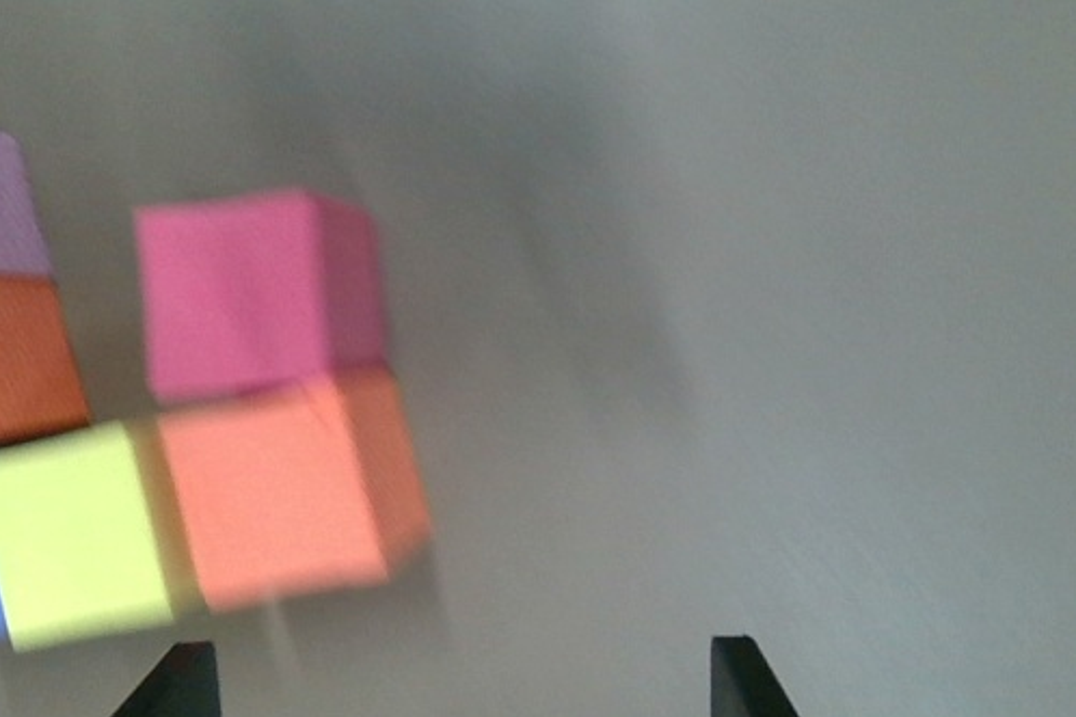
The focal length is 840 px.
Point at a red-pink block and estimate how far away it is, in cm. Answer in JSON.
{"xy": [260, 283], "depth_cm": 26.0}
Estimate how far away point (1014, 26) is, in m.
0.277
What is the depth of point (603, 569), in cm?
30.4
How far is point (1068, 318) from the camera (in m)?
0.277
